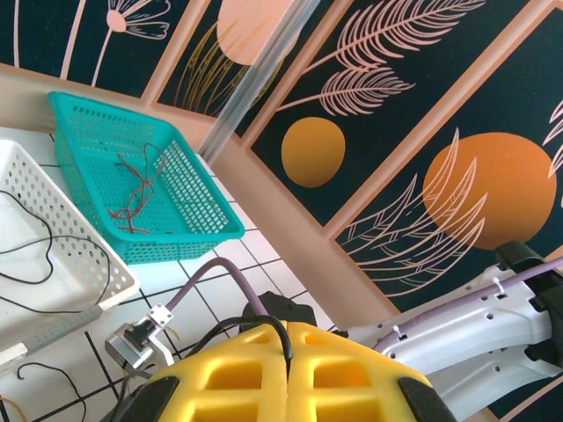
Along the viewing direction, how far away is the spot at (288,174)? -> Roughly 91.6 cm.
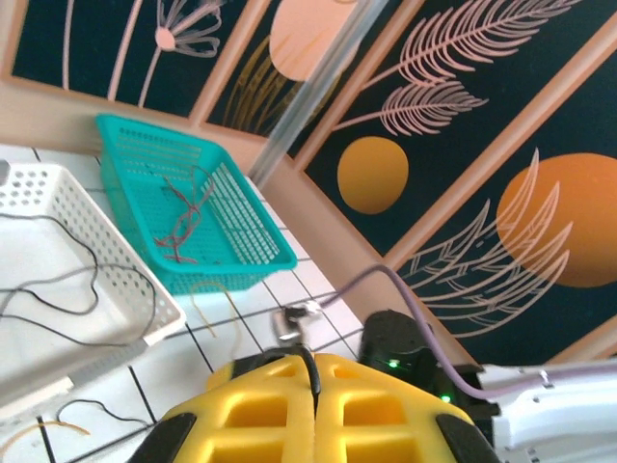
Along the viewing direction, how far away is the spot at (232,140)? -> Roughly 91.9 cm.
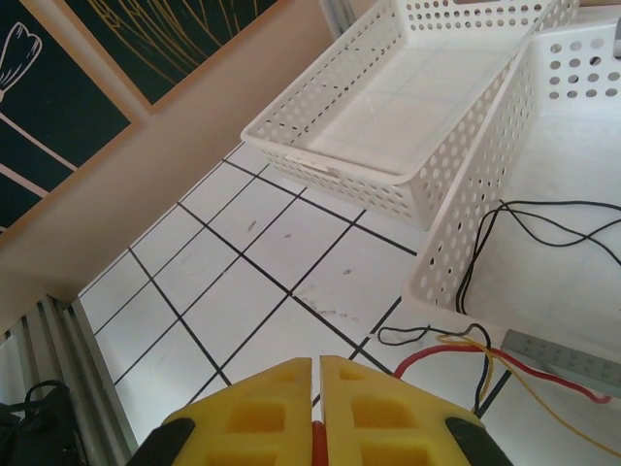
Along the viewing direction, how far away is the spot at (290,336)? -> Roughly 35.6 cm.
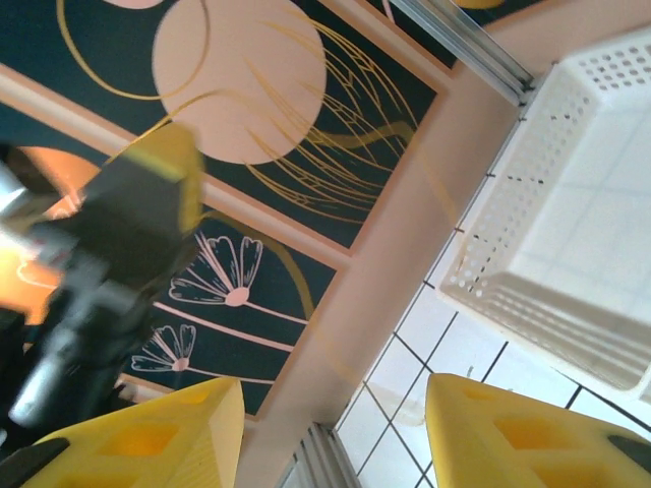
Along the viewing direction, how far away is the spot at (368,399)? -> Roughly 65.4 cm.
